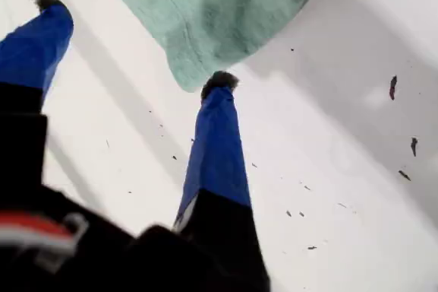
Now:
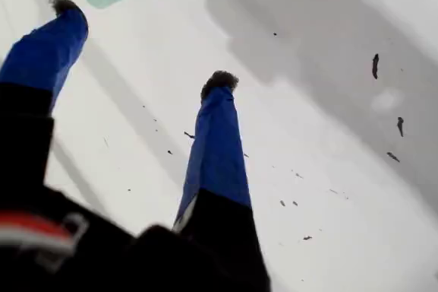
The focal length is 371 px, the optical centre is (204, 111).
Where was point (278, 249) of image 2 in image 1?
[282, 257]
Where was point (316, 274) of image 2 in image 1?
[319, 283]
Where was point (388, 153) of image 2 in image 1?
[399, 172]
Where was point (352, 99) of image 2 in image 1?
[366, 118]
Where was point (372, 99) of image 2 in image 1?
[387, 119]
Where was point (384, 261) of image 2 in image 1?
[388, 273]
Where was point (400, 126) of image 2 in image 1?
[413, 146]
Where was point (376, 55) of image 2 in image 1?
[395, 77]
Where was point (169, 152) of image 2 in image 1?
[174, 157]
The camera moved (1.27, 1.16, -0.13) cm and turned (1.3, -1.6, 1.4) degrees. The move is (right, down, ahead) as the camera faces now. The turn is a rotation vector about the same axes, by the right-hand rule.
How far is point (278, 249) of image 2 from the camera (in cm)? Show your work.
Same point in image 1: (282, 257)
Lens distortion: small
With the camera's turn undone = (282, 257) rotated by (-1.3, 1.6, -1.4) degrees = (297, 266)
Disparity in x = 297 - 278 = 19 px
Pixels from centre = 297 - 204 = 93 px
Depth = (focal length * move right - pixels from centre * move ahead) / disparity = (371 * 1.27 - 93 * (-0.13)) / 19 = (471.17 - (-12.09)) / 19 = 483.26 / 19 = 25.4 cm
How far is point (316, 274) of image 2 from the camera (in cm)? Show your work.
Same point in image 1: (319, 283)
Lens distortion: small
With the camera's turn undone = (319, 283) rotated by (-1.3, 1.6, -1.4) degrees = (336, 292)
Disparity in x = 336 - 316 = 20 px
Pixels from centre = 336 - 204 = 132 px
Depth = (focal length * move right - pixels from centre * move ahead) / disparity = (371 * 1.27 - 132 * (-0.13)) / 20 = (471.17 - (-17.16)) / 20 = 488.33 / 20 = 24.4 cm
